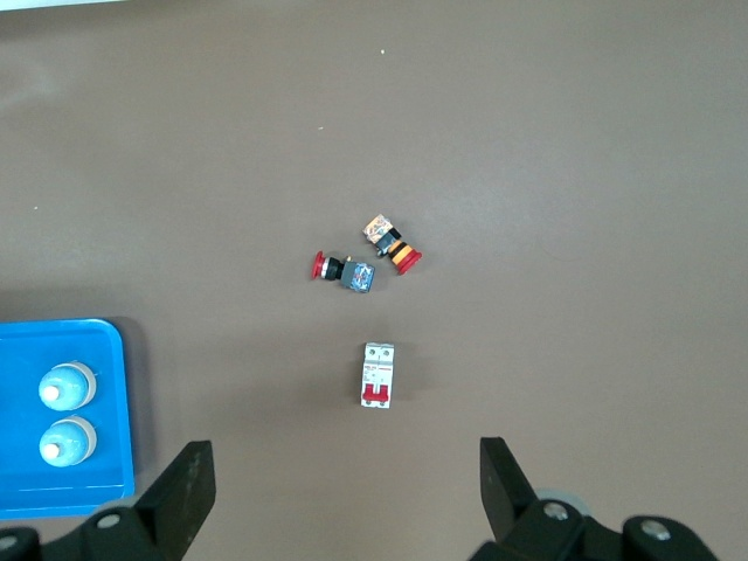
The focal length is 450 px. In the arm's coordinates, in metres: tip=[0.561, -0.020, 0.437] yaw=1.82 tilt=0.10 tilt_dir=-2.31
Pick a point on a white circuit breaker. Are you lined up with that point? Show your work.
White circuit breaker: at (380, 353)
Where the gripper would land: (384, 316)
Offset right in the picture ≈ -0.003 m
Offset up in the picture ≈ -0.041 m
Picture right, in the arm's axes = (cos(yaw), sin(yaw)) = (cos(1.82), sin(1.82)) = (-0.247, 0.969)
Picture up, in the arm's axes = (-sin(yaw), cos(yaw)) = (-0.969, -0.247)
Move = offset right · picture right + offset up · picture up = -0.003 · (-0.247, 0.969) + (-0.041) · (-0.969, -0.247) = (0.040, 0.007) m
Target = tip + move = (0.561, -0.020) + (0.040, 0.007) = (0.601, -0.013) m
Distance to move = √(0.040² + 0.007²) = 0.041 m
Lined up (within 0.02 m)? 0.041 ≥ 0.02, so no
